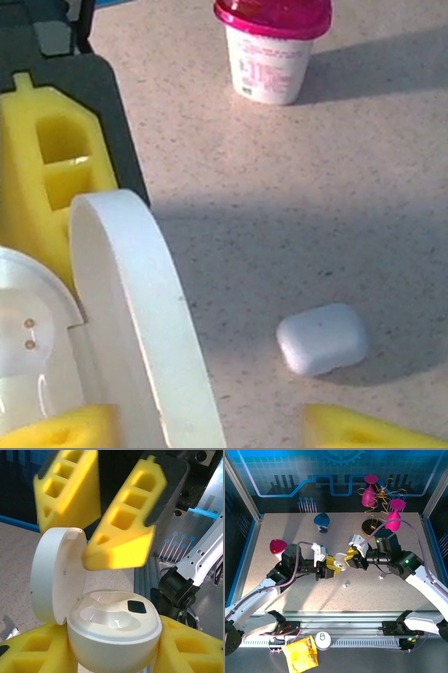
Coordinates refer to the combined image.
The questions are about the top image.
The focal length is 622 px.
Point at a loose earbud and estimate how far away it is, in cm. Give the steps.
Location: (321, 337)
Opposite edges: (282, 352), (365, 326)
Size in pixels = √((365 - 282)² + (352 - 326)²) = 87 px
Physical size ≈ 6.0 cm
Depth = focal length · physical size / size in pixels = 622 · 6.0 / 87 = 42.9 cm
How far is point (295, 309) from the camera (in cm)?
45.6
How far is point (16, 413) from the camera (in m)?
0.102
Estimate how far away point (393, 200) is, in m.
0.516
